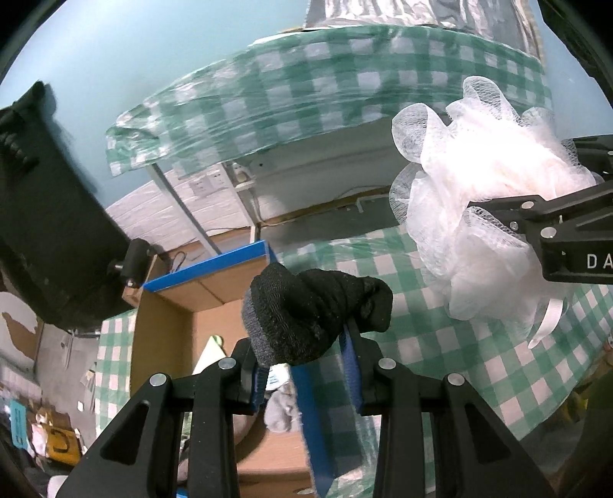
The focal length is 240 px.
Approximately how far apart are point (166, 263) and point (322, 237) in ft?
2.520

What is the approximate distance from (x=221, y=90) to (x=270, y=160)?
0.513 metres

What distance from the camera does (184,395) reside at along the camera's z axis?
0.062 meters

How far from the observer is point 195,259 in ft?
3.321

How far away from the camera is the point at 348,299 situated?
0.352 feet

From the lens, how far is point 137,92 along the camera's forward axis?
1.513 ft

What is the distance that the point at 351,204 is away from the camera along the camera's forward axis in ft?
3.139

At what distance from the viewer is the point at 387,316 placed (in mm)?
116

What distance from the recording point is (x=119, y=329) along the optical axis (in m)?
0.392

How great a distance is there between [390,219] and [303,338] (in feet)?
2.844

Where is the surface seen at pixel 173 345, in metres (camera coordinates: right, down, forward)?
(-0.215, 0.143, 0.319)

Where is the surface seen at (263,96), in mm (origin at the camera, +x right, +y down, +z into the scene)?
(-61, -231, 276)

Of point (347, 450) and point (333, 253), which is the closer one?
point (347, 450)

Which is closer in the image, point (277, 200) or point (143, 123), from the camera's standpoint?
point (143, 123)

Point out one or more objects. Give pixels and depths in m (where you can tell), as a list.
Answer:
- black rolled sock [310,310]: 0.093 m
- grey cloth [280,414]: 0.216 m
- black bag [46,215]
- pouf [463,169]

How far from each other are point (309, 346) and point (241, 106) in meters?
0.337

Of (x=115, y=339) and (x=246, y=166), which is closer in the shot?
(x=115, y=339)

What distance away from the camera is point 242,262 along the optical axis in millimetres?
304
